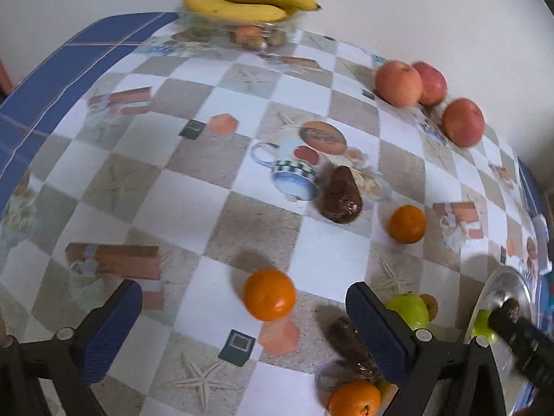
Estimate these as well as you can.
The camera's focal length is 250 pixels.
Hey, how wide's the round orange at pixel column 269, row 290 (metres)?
The real-world width of the round orange at pixel column 269, row 290 is close to 0.034 m.
